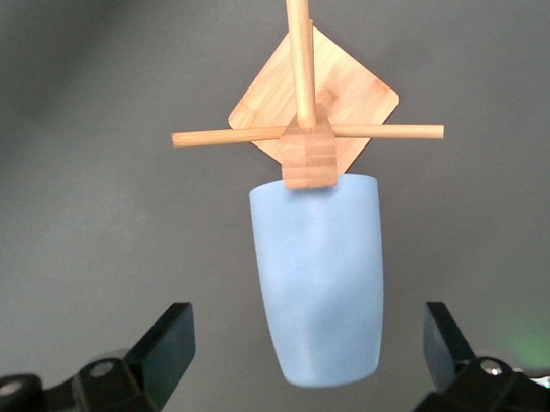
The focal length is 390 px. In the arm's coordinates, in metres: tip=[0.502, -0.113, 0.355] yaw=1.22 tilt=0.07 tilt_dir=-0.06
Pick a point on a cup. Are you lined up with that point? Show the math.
Cup: at (318, 277)
Where the gripper would land: (303, 279)
Gap right in the image ≈ 0.008 m
Gap up in the image ≈ 0.002 m
Image right, in the arm's axes = (cos(yaw), sin(yaw)) = (cos(1.22), sin(1.22)) = (0.344, 0.939)
Image up, in the arm's axes = (-sin(yaw), cos(yaw)) = (-0.939, 0.344)
Move = gap right · image right + gap up · image up = 0.008 · (0.344, 0.939) + 0.002 · (-0.939, 0.344) = (0.001, 0.008) m
Target = tip + move = (0.502, -0.113) + (0.001, 0.008) = (0.503, -0.105) m
Length of the move = √(0.001² + 0.008²) = 0.008 m
Lined up (within 0.02 m)? 0.008 < 0.02, so yes
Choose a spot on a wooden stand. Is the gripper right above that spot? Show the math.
Wooden stand: at (344, 84)
Where the gripper would land: (303, 279)
Gap right in the image ≈ 0.045 m
Gap up in the image ≈ 0.113 m
Image right, in the arm's axes = (cos(yaw), sin(yaw)) = (cos(1.22), sin(1.22)) = (0.344, 0.939)
Image up, in the arm's axes = (-sin(yaw), cos(yaw)) = (-0.939, 0.344)
Move = gap right · image right + gap up · image up = 0.045 · (0.344, 0.939) + 0.113 · (-0.939, 0.344) = (-0.091, 0.081) m
Target = tip + move = (0.502, -0.113) + (-0.091, 0.081) = (0.411, -0.032) m
Length of the move = √((-0.091)² + 0.081²) = 0.122 m
Lined up (within 0.02 m)? 0.122 ≥ 0.02, so no
